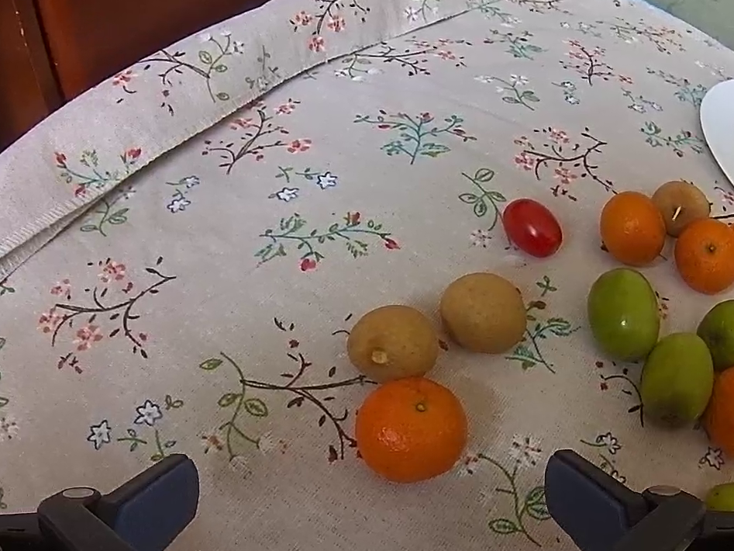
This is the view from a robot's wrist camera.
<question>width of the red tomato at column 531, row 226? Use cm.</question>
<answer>roughly 2.8 cm</answer>
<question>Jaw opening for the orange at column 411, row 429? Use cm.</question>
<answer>roughly 3.4 cm</answer>
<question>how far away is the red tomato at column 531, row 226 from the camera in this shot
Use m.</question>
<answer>roughly 0.231 m</answer>
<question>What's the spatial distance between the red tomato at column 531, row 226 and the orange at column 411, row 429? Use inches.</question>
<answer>roughly 4.3 in</answer>
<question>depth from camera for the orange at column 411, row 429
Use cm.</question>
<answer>roughly 16.7 cm</answer>
